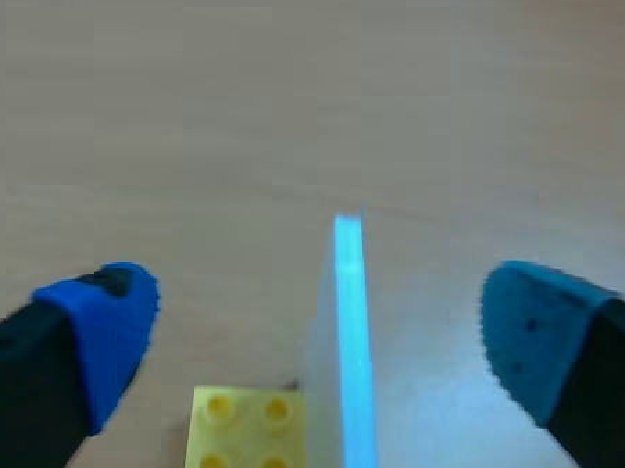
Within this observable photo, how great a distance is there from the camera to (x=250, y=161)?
244mm

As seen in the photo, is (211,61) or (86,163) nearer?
(86,163)

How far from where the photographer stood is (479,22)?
336 mm

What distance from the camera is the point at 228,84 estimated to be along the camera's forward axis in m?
0.274

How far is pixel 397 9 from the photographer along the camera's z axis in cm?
33.5

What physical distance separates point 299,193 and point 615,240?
138mm

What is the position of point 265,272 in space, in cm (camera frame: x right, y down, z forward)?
(-1.8, 1.5, 21.0)

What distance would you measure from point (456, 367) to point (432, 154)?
0.348ft

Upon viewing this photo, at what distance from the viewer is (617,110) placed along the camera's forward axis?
0.300 meters

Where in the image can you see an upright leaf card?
[349, 378]

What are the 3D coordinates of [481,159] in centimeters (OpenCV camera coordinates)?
(7.9, -3.5, 26.4)

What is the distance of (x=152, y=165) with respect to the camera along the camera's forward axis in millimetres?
236

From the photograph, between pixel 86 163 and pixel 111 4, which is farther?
pixel 111 4

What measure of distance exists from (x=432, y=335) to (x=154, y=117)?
0.158 meters

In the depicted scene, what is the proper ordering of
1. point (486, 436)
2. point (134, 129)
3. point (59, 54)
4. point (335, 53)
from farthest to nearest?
point (335, 53) → point (59, 54) → point (134, 129) → point (486, 436)

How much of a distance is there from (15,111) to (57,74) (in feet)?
0.102

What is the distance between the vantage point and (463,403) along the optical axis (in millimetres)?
191

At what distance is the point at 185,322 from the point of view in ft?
0.634
